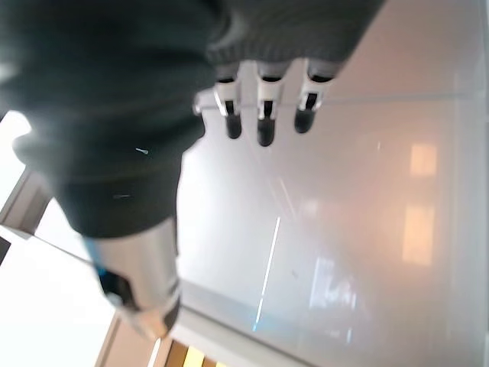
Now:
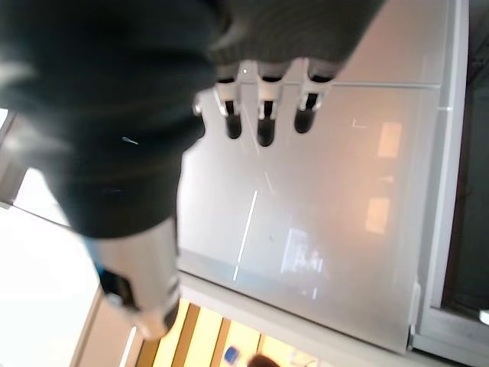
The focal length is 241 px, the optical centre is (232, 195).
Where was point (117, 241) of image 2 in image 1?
on the gripper
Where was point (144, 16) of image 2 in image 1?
on the gripper
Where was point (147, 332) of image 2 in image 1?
on the gripper
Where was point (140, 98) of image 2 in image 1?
on the gripper
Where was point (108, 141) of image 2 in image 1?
on the gripper
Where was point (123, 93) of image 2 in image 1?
on the gripper
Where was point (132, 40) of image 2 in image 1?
on the gripper
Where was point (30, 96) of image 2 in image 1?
on the gripper
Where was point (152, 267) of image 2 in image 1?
on the gripper
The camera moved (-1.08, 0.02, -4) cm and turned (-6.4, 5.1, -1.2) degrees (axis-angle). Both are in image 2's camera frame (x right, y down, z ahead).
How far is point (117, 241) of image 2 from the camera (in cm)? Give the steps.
In image 1: it moves with the camera, so can't triangulate
Depth by eye ≈ 6.4 cm
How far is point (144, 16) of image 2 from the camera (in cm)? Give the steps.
In image 1: it moves with the camera, so can't triangulate
Depth by eye ≈ 4.0 cm
